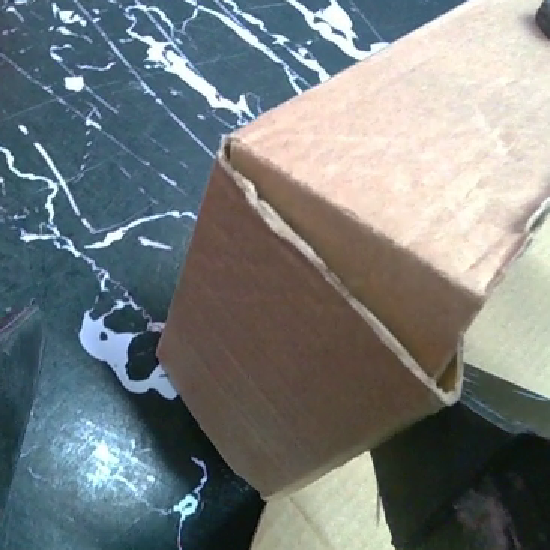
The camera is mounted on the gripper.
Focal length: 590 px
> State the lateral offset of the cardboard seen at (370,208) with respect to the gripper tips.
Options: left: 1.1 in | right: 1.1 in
right: 1.1 in
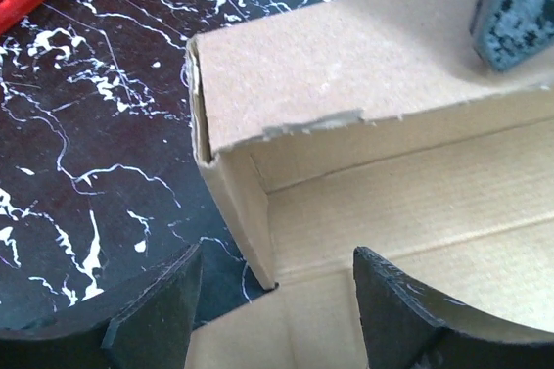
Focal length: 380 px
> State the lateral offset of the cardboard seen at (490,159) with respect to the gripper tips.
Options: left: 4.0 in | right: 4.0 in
right: 4.0 in
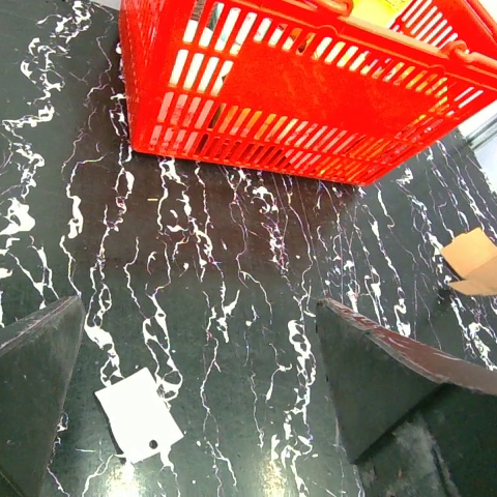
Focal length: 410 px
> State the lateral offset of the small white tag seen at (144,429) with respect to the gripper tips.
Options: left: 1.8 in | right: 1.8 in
left: 1.8 in
